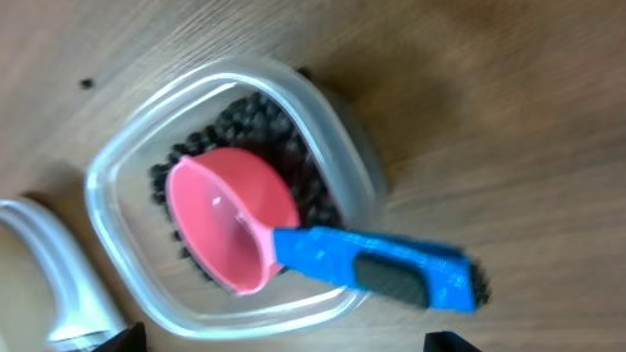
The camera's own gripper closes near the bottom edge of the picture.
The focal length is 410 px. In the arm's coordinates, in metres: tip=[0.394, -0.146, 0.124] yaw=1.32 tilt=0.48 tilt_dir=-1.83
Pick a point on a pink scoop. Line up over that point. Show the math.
Pink scoop: pixel (228, 183)
Going straight down, the gripper lands at: (362, 249)
Gap right in the image ≈ -0.070 m
Gap up in the image ≈ 0.002 m
Image right, in the arm's axes = (cos(yaw), sin(yaw)) = (cos(1.32), sin(1.32)) = (0.248, 0.969)
Image up, in the arm's axes = (-sin(yaw), cos(yaw)) = (-0.969, 0.248)
Move = gap right × image right + gap up × image up = -0.070 × (0.248, 0.969) + 0.002 × (-0.969, 0.248) = (-0.019, -0.067) m
Target = tip + move = (0.394, -0.146) + (-0.019, -0.067) = (0.375, -0.213) m
Distance to move = √((-0.019)² + (-0.067)²) = 0.070 m
Lined up before the move (within 0.02 m)? 0.070 ≥ 0.02, so no
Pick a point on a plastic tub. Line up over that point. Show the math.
Plastic tub: pixel (203, 313)
Going straight down, the gripper lands at: (362, 249)
Gap right in the image ≈ -0.097 m
Gap up in the image ≈ -0.084 m
Image right, in the arm's axes = (cos(yaw), sin(yaw)) = (cos(1.32), sin(1.32)) = (0.248, 0.969)
Image up, in the arm's axes = (-sin(yaw), cos(yaw)) = (-0.969, 0.248)
Move = gap right × image right + gap up × image up = -0.097 × (0.248, 0.969) + (-0.084) × (-0.969, 0.248) = (0.057, -0.115) m
Target = tip + move = (0.394, -0.146) + (0.057, -0.115) = (0.451, -0.261) m
Distance to move = √(0.057² + (-0.115)²) = 0.128 m
Lined up before the move (within 0.02 m)? 0.128 ≥ 0.02, so no
